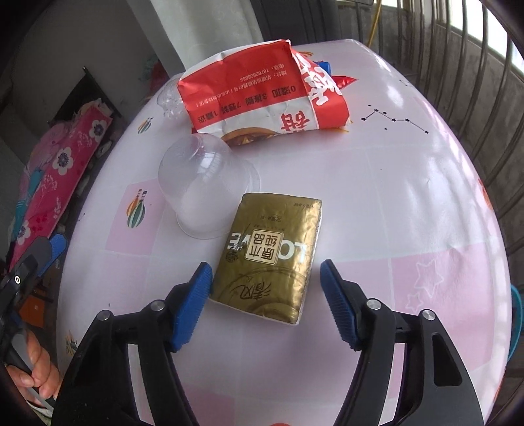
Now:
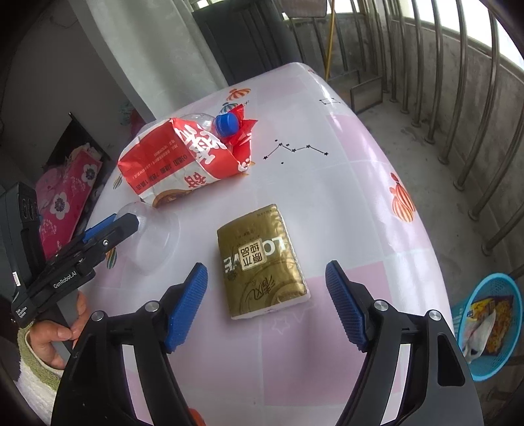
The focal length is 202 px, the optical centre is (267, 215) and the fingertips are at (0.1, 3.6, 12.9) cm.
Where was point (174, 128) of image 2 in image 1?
[289, 50]
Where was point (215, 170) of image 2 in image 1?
[322, 115]
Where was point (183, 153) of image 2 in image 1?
[291, 83]
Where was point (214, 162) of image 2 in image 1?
[326, 105]
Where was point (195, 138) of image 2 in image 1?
[308, 71]
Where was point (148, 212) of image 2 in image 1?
[224, 149]
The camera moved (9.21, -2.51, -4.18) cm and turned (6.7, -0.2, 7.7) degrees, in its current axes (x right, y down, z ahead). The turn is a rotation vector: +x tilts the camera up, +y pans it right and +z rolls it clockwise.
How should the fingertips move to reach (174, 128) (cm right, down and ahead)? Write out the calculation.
Same point in image 1: (289, 50)
Lens distortion: too large to triangulate
Depth ≈ 16.7 cm
Right of the camera ≈ -9.0 cm
Down from the camera ≈ -8.4 cm
Offset = (right, down, depth) - fingertips = (-9.0, -8.4, 16.7) - (0.1, 3.6, 12.9) = (-9.1, -12.0, 3.8) cm
If I closed now, would that point be between the fingertips? no
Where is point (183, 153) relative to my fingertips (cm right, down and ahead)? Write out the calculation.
Same point in image 1: (291, 83)
Lens distortion: too large to triangulate
Depth ≈ 18.5 cm
Right of the camera ≈ -8.6 cm
Down from the camera ≈ -6.3 cm
Offset = (right, down, depth) - fingertips = (-8.6, -6.3, 18.5) - (0.1, 3.6, 12.9) = (-8.7, -9.9, 5.6) cm
If I closed now, would that point be between the fingertips? no
